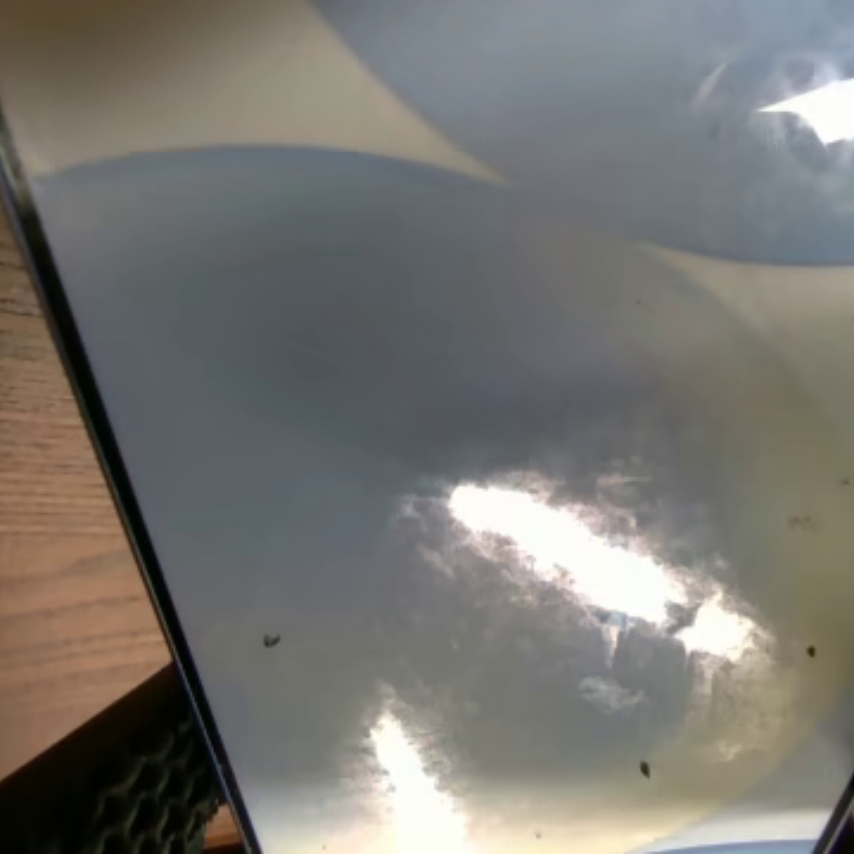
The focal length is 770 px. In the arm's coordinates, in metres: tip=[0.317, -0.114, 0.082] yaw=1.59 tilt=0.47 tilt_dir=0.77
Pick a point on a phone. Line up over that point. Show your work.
Phone: at (587, 304)
Going straight down, the gripper lands at: (362, 286)
Offset right in the image ≈ 0.008 m
Offset up in the image ≈ 0.055 m (as if seen from straight overhead; perspective puts the point's pixel below the landing spot)
Image right, in the arm's axes = (cos(yaw), sin(yaw)) = (cos(1.59), sin(1.59)) = (-0.019, 1.000)
Image up, in the arm's axes = (-sin(yaw), cos(yaw)) = (-1.000, -0.019)
Move = offset right * image right + offset up * image up = 0.008 * (-0.019, 1.000) + 0.055 * (-1.000, -0.019) = (-0.055, 0.007) m
New position = tip + move = (0.317, -0.114) + (-0.055, 0.007) = (0.262, -0.107) m
Length of the move = sqrt((-0.055)^2 + 0.007^2) = 0.055 m
Lined up before moving (within 0.02 m)? 0.055 >= 0.02, so no
